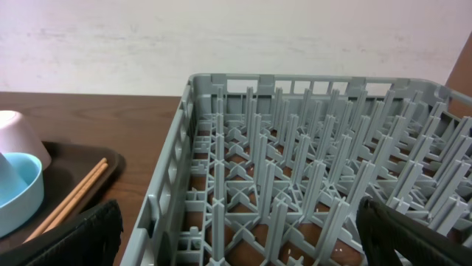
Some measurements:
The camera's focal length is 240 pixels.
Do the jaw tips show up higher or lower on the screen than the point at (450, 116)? lower
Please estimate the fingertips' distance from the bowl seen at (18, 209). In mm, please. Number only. 286
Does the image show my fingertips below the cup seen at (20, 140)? yes
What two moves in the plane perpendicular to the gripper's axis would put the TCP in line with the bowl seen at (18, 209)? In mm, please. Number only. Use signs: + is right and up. (-232, -111)
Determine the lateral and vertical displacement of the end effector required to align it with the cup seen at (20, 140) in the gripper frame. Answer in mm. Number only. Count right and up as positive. (-284, -69)
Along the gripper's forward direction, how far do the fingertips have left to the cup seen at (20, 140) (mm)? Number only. 206
